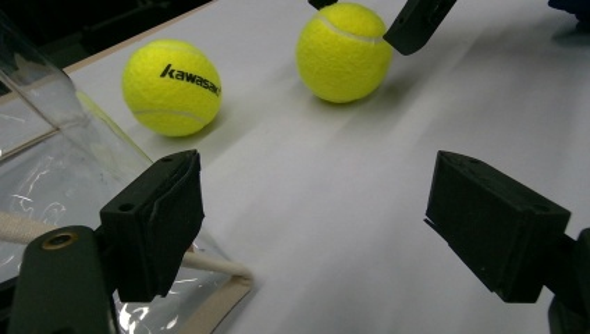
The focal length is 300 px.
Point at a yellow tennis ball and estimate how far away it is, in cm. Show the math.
Location: (170, 81)
Edge pixels: (123, 87), (220, 87)
Apparent size = 220 − 123 = 97 px
Physical size ≈ 6.1 cm
Depth = focal length × physical size ÷ apparent size = 300 × 6.1 ÷ 97 = 18.9 cm
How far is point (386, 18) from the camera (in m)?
0.351
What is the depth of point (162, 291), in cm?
7.4
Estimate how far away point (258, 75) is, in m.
0.288
